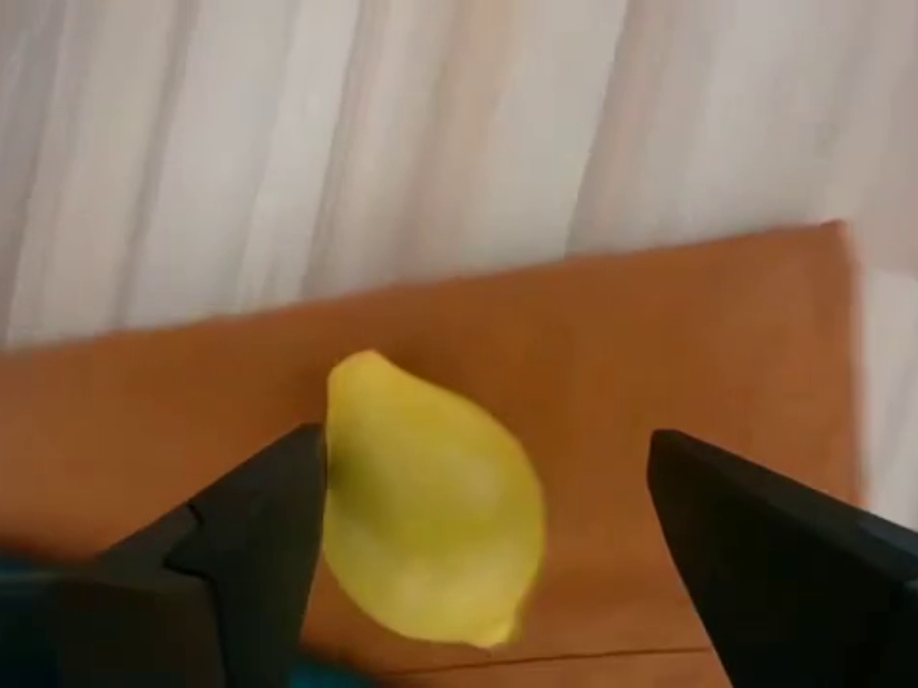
Prompt: For a student exercise: find the displacement, in the gripper frame, from the fingertips to the yellow produce. Use a full sentence.
Response: Using the gripper's own axes, the move from the fingertips to the yellow produce is 8 mm to the left, 11 mm down and 1 mm forward.

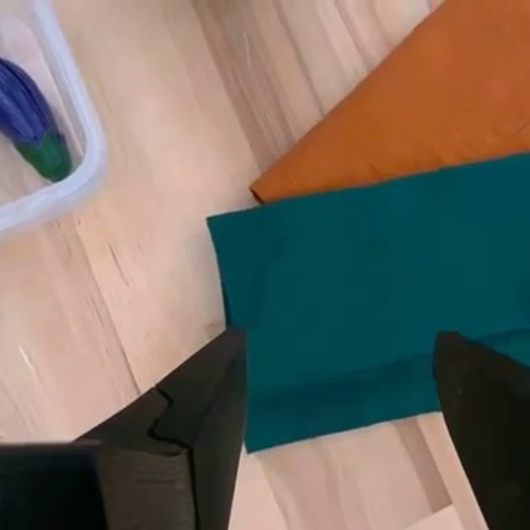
Prompt: For a student exercise: find the displacement, in the gripper frame, from the fingertips to the orange cloth at <493, 86>. Use a full sentence.
Response: Using the gripper's own axes, the move from the fingertips to the orange cloth at <493, 86> is 115 mm to the right, 59 mm up and 223 mm forward.

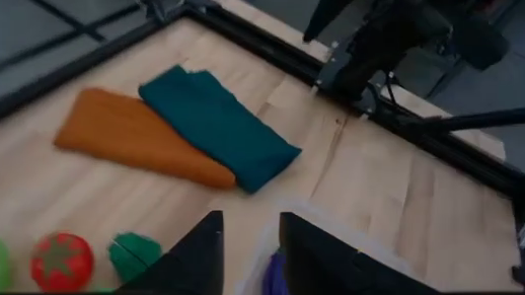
Prompt: For a student exercise: find the displacement, in the gripper frame, from the fingertips to the red tomato. Use a full sentence.
Response: Using the gripper's own axes, the move from the fingertips to the red tomato is 154 mm to the left, 119 mm down and 148 mm forward.

